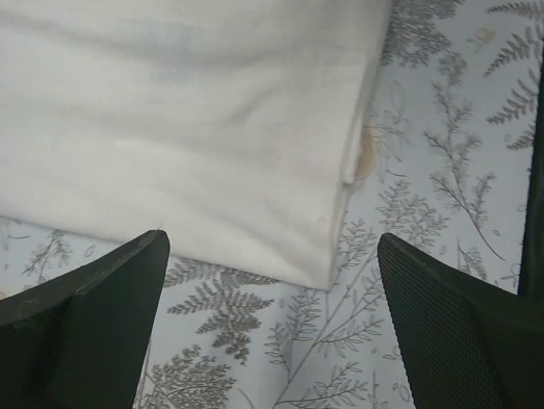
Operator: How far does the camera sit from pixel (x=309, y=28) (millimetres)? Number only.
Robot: 254
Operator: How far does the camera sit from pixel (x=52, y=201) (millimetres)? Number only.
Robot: 249
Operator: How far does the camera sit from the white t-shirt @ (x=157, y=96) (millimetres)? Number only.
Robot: 253
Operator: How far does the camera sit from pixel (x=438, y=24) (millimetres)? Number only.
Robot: 252
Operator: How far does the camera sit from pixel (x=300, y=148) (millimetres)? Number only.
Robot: 247
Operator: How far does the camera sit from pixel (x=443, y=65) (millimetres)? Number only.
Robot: 249
